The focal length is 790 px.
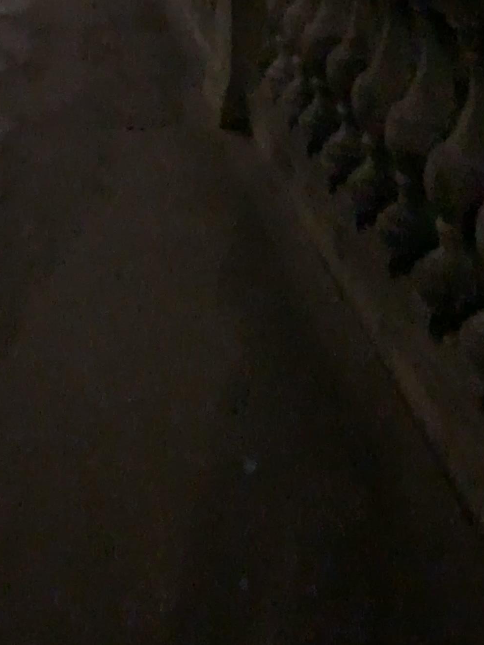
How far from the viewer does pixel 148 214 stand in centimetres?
274

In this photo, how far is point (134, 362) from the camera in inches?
81.1

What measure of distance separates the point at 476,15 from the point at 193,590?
1.21 metres

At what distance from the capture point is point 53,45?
4446mm

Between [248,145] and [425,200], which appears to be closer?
[425,200]

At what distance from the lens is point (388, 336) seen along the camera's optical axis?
1981 mm

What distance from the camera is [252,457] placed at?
1.79 metres

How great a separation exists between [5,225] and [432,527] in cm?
175

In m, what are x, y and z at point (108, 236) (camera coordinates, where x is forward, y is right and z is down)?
(2.60, -0.45, -0.29)

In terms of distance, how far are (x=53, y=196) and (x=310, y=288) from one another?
109cm

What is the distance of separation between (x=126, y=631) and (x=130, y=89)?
2979 mm

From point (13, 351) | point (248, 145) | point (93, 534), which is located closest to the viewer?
point (93, 534)

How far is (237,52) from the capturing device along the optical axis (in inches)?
128

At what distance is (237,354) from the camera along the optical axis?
6.86 ft

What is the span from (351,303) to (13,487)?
1.05 meters

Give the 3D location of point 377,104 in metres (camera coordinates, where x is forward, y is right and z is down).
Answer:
(2.17, 0.38, -0.61)

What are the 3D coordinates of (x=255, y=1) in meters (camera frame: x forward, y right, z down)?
(3.08, 0.06, -1.29)

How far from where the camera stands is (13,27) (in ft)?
15.6

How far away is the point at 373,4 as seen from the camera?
213 cm

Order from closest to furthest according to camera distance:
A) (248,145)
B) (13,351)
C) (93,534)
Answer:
(93,534) → (13,351) → (248,145)

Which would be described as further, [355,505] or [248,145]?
[248,145]

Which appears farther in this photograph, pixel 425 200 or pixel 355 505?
pixel 425 200

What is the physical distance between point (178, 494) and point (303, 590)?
0.34 meters
